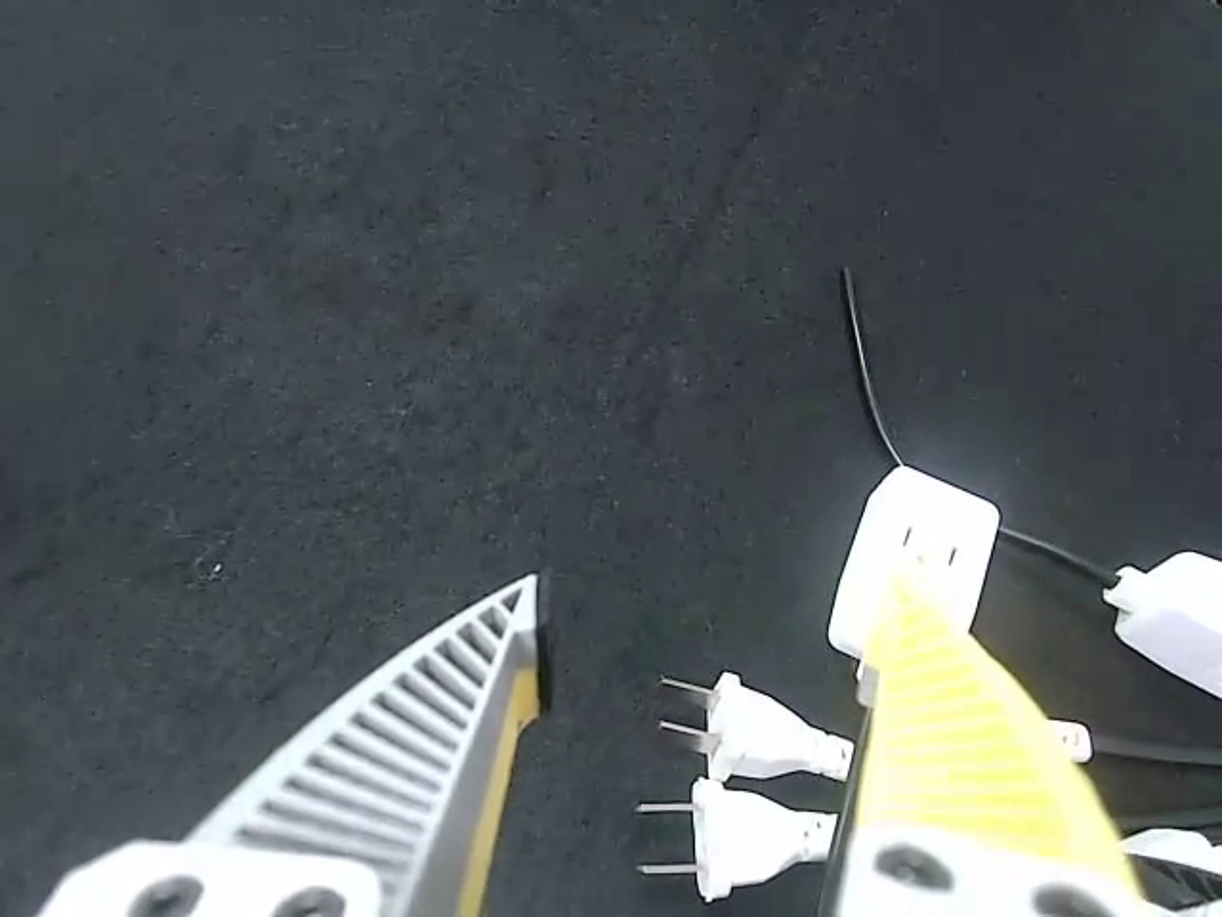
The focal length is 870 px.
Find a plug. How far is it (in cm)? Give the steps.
Location: (757, 736)
Edges: (756, 692), (756, 778)
Apparent span = 778 - 692 = 86 px
Real span ≈ 1.9 cm
Distance = focal length * real span / apparent span = 870 * 1.9 / 86 = 19.2 cm
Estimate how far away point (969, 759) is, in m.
0.089
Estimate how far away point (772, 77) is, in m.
0.306
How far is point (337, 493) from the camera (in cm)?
22.7
